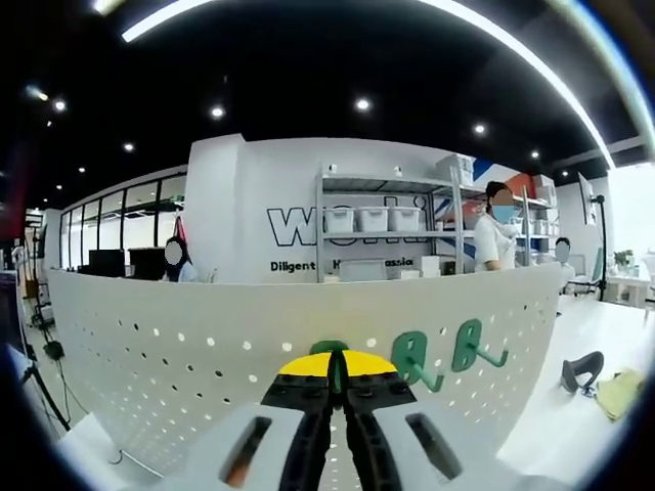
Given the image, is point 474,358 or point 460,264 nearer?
point 474,358

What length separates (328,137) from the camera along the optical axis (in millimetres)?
2560

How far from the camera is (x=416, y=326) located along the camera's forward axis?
0.408ft

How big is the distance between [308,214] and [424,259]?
4.629 ft

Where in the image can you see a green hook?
(329, 349)

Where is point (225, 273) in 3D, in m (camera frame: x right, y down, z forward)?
(-1.199, 0.257, 2.206)

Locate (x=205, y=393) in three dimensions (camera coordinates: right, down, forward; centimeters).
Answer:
(-9.5, 10.7, 11.4)

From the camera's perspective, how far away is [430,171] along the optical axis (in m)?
2.691

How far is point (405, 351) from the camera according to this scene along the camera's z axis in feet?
0.405

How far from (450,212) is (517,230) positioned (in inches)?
62.51

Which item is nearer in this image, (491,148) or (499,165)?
(491,148)

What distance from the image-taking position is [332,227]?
2.017 meters

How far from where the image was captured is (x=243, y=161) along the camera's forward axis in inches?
94.46

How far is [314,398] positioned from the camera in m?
0.066

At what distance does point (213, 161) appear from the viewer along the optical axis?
216.1 centimetres

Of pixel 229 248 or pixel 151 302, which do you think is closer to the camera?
pixel 151 302

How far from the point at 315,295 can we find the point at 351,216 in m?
1.937

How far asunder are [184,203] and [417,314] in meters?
2.796
